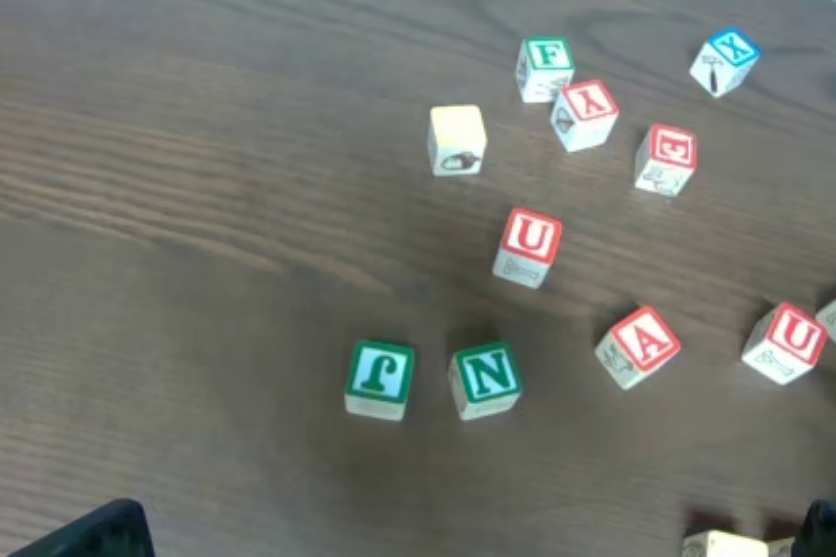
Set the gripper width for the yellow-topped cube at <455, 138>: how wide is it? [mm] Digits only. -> 34
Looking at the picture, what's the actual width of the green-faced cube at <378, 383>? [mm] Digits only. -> 30
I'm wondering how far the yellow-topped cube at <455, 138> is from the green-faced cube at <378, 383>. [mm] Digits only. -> 161
